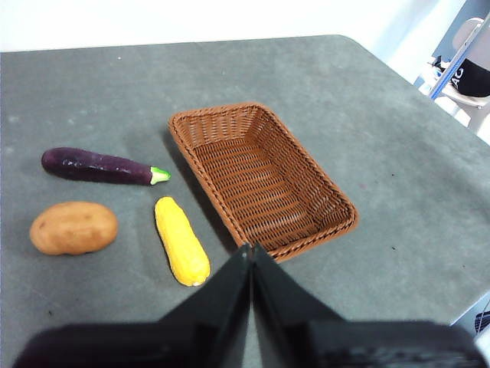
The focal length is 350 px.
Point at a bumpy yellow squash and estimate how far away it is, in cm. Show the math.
Location: (187, 258)
Edge pixels: (165, 248), (194, 234)
Apparent size = √((194 − 165)² + (248 − 234)²) = 32 px
Physical size ≈ 3.9 cm
Distance = focal length × physical size / apparent size = 350 × 3.9 / 32 = 42.7 cm
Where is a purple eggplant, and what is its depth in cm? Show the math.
Location: (75, 164)
Edge pixels: (103, 181), (107, 155)
Apparent size = √((107 − 103)² + (181 − 155)²) = 26 px
Physical size ≈ 3.7 cm
Distance = focal length × physical size / apparent size = 350 × 3.7 / 26 = 49.8 cm
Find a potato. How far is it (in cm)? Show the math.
Location: (70, 228)
Edge pixels: (72, 201), (74, 253)
Apparent size = √((74 − 72)² + (253 − 201)²) = 52 px
Physical size ≈ 6.1 cm
Distance = focal length × physical size / apparent size = 350 × 6.1 / 52 = 41.1 cm
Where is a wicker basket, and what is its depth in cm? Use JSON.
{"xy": [276, 201], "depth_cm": 55.3}
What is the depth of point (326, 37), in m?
1.058
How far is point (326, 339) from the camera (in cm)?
5.4
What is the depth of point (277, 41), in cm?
95.7
